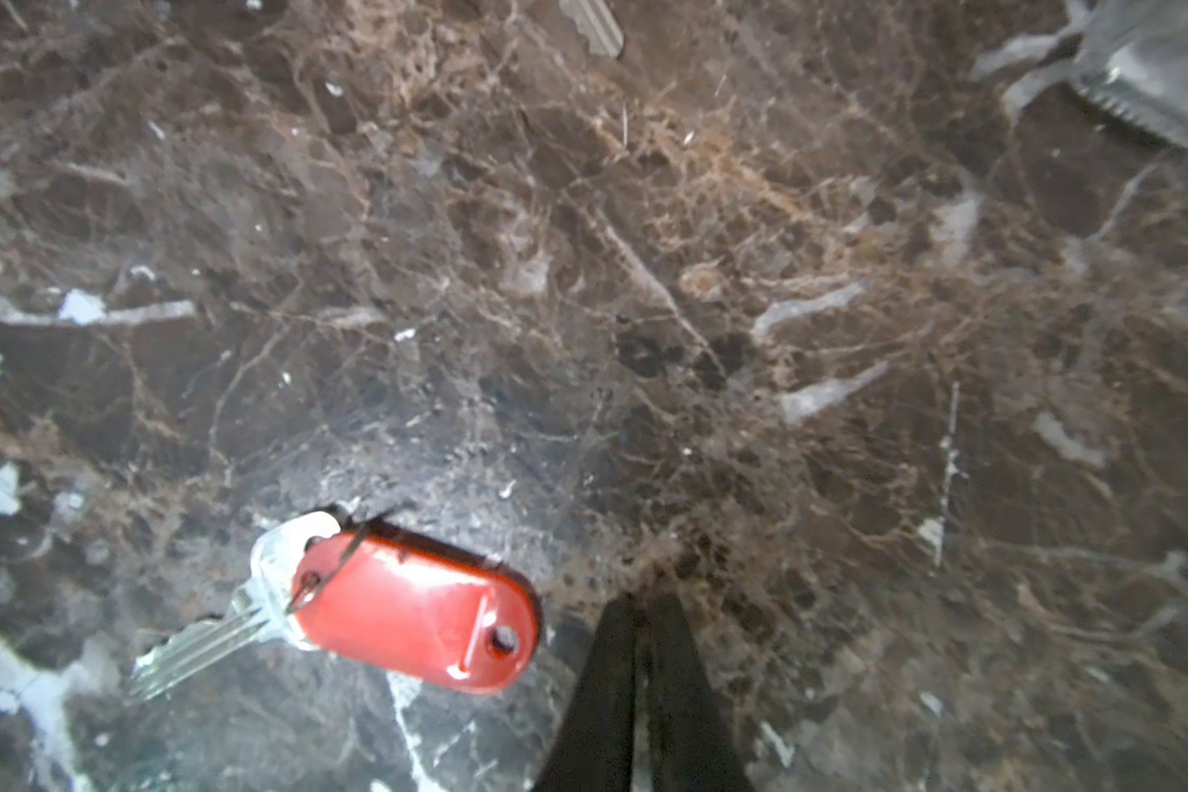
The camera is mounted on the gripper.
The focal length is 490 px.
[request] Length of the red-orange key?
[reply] about 5.0 centimetres
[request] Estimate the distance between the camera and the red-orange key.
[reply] about 9.8 centimetres
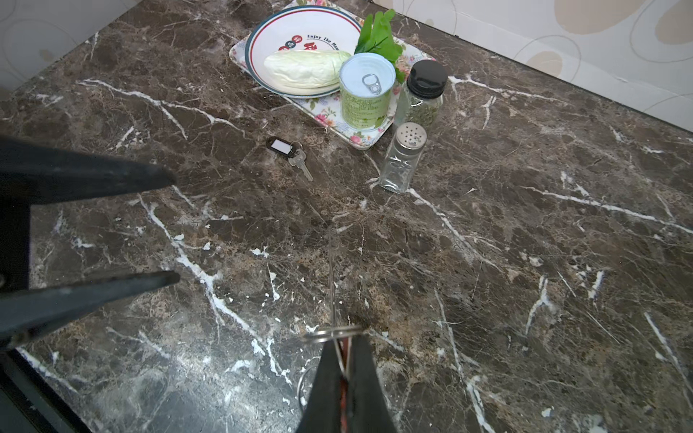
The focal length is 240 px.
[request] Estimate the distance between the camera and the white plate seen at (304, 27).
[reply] about 43.2 centimetres
